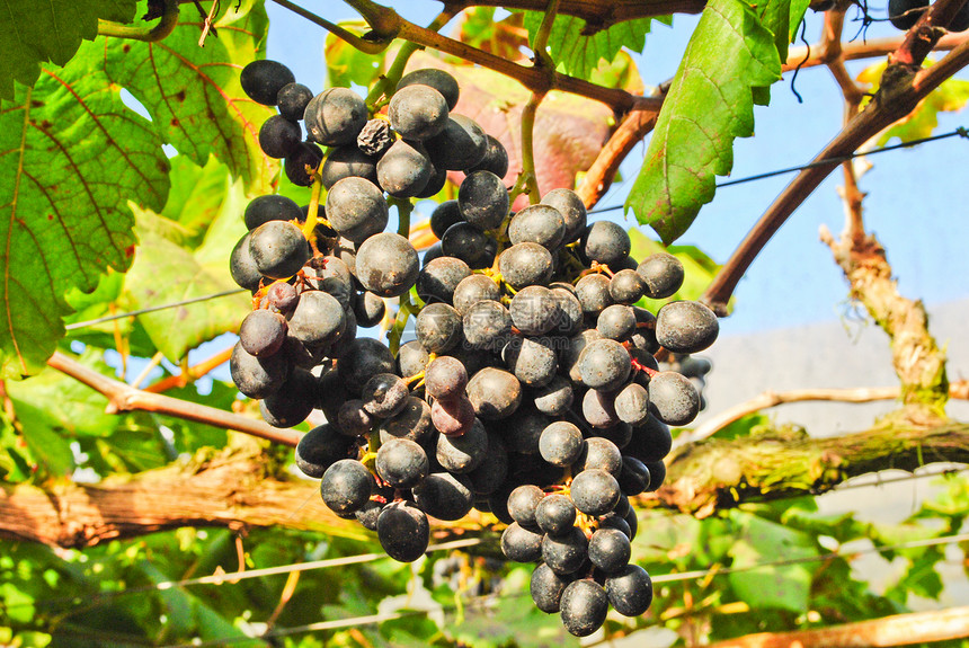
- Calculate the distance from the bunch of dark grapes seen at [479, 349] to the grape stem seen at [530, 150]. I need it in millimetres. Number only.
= 94
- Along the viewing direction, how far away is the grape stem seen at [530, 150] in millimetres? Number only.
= 453
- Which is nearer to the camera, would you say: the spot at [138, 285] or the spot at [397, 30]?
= spot at [397, 30]
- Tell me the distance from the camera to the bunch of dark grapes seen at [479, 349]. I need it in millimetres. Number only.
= 400
